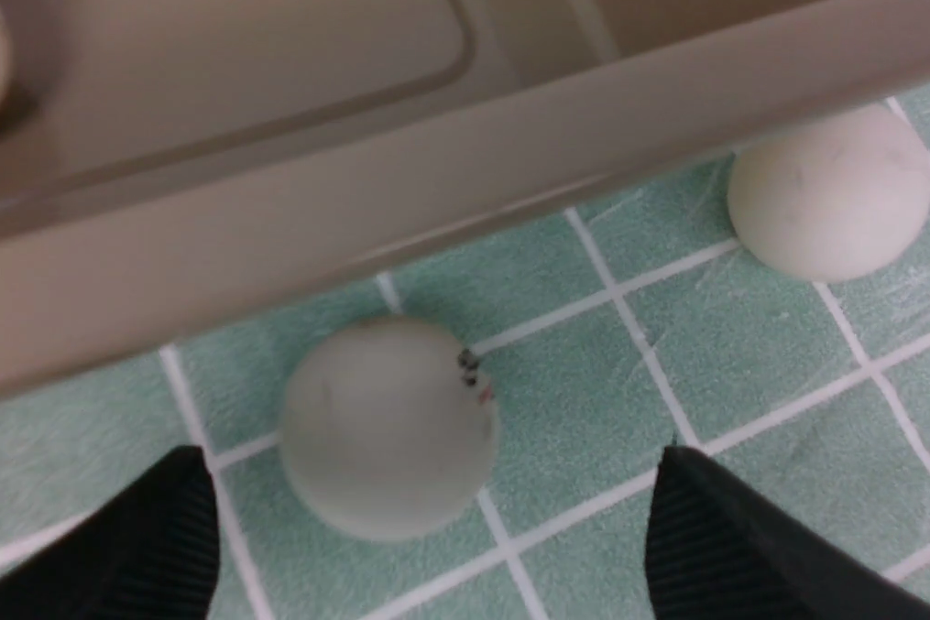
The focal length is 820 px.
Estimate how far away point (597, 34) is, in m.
0.208
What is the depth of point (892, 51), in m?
0.109
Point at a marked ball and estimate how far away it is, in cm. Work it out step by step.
Position in the image: (388, 427)
Edge pixels: (344, 328), (431, 533)
Size in the image = sqrt((431 - 344)**2 + (533 - 328)**2) = 223 px
True size ~ 3.9 cm
Distance from the camera = focal length * true size / size in the image = 820 * 3.9 / 223 = 14.3 cm
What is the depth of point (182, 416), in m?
0.164
